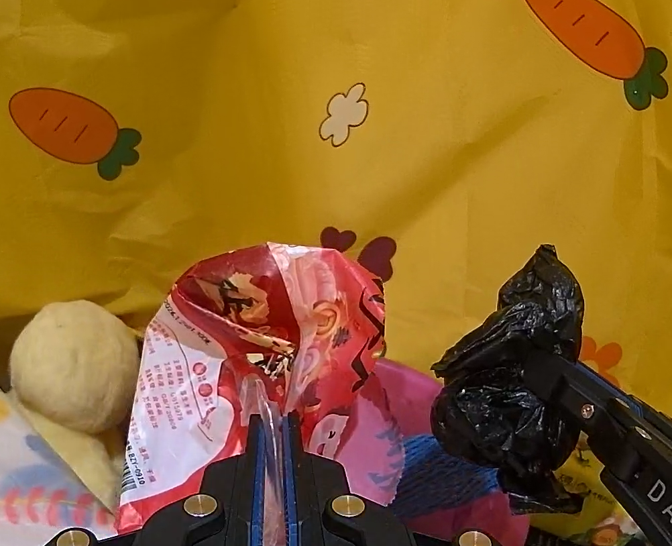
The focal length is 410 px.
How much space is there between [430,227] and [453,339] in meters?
0.12

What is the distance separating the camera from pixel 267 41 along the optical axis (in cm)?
42.2

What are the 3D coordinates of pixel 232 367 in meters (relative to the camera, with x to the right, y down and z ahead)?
(-0.039, 0.036, 0.149)

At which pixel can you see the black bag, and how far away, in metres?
[514,410], 0.138 metres

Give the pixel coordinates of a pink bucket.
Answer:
(467, 517)

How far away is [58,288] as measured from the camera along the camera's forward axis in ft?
1.30

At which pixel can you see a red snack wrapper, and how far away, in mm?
(253, 343), 154 mm

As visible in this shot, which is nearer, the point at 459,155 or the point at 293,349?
the point at 293,349

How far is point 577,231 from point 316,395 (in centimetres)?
32.0

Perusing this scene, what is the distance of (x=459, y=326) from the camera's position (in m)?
0.41

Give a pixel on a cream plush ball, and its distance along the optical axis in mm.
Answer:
[72, 363], 305 mm

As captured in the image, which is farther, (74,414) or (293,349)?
(74,414)

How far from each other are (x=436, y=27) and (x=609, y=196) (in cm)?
22.3

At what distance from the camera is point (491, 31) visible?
319 mm

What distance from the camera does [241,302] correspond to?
15.8cm

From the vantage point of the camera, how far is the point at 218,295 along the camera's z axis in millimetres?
159

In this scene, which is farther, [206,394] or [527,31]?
[527,31]

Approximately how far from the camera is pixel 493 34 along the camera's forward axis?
31.9 centimetres

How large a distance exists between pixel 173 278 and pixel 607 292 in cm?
51.7

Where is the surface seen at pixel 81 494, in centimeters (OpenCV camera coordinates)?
(-16.5, 14.4, 20.1)

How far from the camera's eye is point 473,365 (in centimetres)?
14.3
